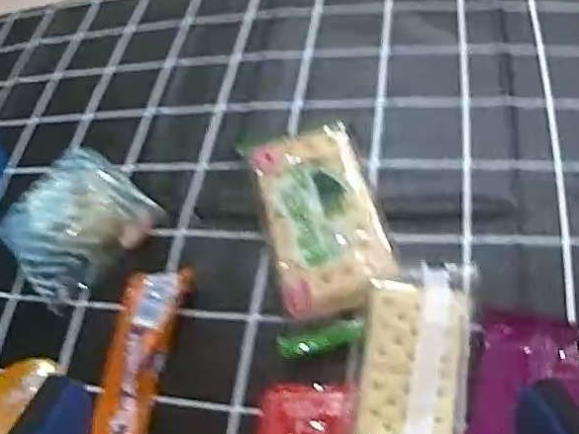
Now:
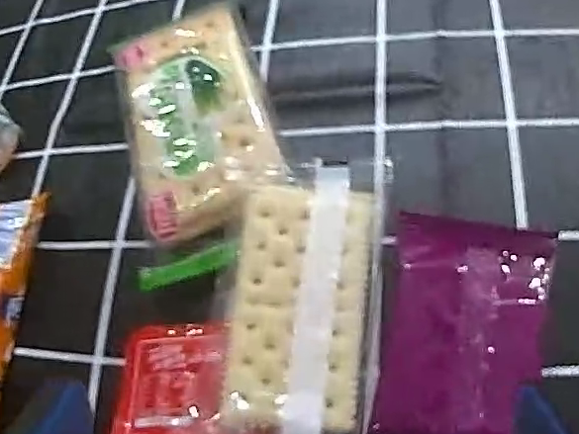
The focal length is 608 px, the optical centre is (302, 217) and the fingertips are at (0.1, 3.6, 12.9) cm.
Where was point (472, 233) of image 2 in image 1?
[537, 324]
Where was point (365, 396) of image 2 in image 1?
out of view
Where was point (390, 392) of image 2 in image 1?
out of view
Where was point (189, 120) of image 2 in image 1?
[317, 222]
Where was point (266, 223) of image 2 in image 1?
[388, 311]
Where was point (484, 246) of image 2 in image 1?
[545, 334]
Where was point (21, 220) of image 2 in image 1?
[169, 291]
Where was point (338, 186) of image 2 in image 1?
[442, 286]
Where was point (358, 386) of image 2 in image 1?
[453, 433]
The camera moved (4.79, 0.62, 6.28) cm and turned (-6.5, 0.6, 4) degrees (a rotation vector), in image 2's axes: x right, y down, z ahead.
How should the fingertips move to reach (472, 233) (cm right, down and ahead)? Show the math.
Match in image 1: (537, 324)
Lens distortion: too large to triangulate
Depth by eye ≈ 19.1 cm
Right of the camera ≈ 5.5 cm
Down from the camera ≈ 0.5 cm
From the fingertips = (right, down, depth) − fingertips = (5.5, 0.5, 19.1) − (0.1, 3.6, 12.9) = (5.4, -3.1, 6.2) cm
Between the fingers? no
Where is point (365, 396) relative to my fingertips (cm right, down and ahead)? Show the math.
Match in image 1: out of view, so can't triangulate
Depth by eye ≈ 17.7 cm
Right of the camera ≈ 1.9 cm
Down from the camera ≈ 5.4 cm
From the fingertips = (right, down, depth) − fingertips = (1.9, 5.4, 17.7) − (0.1, 3.6, 12.9) = (1.8, 1.8, 4.8) cm
Between the fingers? no
